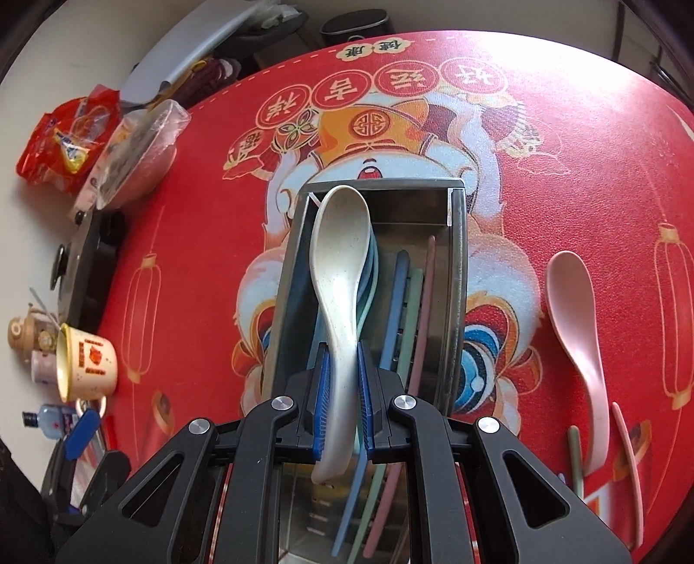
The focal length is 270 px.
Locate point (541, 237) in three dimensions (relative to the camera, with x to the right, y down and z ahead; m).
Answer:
(0.130, -0.033, 0.137)

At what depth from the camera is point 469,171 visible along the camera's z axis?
0.164m

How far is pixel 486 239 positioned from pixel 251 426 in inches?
6.33

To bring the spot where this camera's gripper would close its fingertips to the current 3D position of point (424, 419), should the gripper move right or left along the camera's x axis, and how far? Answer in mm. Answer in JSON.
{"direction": "right", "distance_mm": 23}

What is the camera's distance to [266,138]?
245mm

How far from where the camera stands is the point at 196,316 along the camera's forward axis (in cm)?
21.5

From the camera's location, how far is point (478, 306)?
0.471ft

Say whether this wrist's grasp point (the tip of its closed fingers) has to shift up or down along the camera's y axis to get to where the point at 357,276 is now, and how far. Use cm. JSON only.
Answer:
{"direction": "up", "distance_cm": 4.2}

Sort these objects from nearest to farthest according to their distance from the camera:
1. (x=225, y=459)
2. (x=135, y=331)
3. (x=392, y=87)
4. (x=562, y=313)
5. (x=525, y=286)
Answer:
(x=225, y=459), (x=562, y=313), (x=525, y=286), (x=392, y=87), (x=135, y=331)

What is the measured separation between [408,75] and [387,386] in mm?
289

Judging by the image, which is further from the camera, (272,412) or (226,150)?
(226,150)

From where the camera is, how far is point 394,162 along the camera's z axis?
186 millimetres

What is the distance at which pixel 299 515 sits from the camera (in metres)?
0.141

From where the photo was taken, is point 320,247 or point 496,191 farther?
point 496,191

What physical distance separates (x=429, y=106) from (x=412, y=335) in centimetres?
19.8

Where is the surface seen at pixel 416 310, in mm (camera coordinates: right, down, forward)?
(43, 13, 151)

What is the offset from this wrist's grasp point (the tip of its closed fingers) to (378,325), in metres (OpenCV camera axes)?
(0.020, -0.014, 0.030)

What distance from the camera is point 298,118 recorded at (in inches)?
9.38

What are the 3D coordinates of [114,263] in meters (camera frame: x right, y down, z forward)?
(-0.356, -0.038, 0.306)

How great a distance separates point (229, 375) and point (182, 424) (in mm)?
85

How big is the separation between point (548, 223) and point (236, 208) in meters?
0.258

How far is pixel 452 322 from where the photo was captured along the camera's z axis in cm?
11.0

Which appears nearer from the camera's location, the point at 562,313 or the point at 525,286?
the point at 562,313

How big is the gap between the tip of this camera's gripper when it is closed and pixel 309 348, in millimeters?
30

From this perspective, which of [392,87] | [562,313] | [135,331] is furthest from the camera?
[135,331]

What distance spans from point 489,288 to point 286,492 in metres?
0.192

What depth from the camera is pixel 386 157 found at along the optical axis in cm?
19.0
